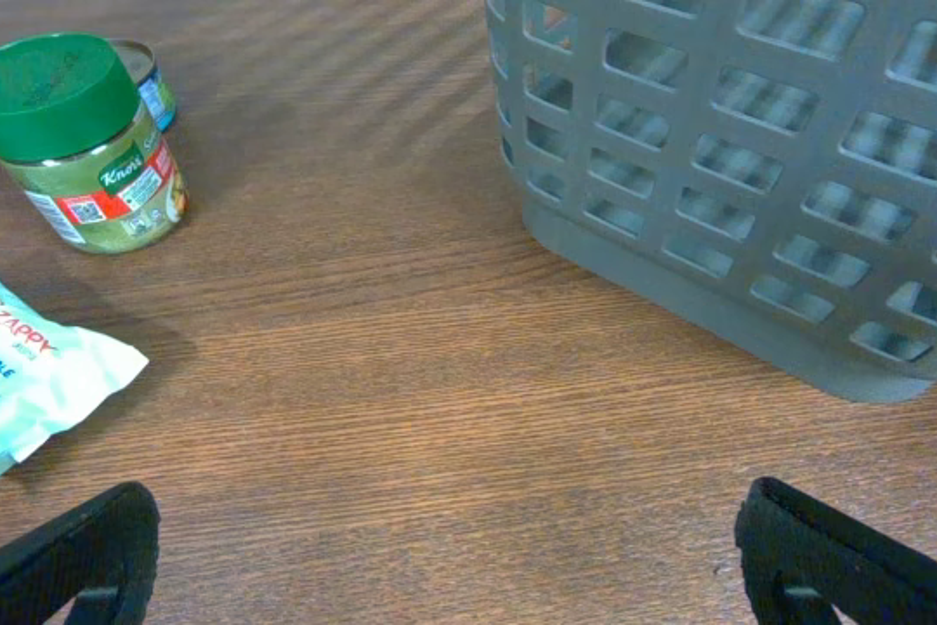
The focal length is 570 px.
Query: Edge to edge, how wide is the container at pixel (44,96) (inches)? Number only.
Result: 2.5
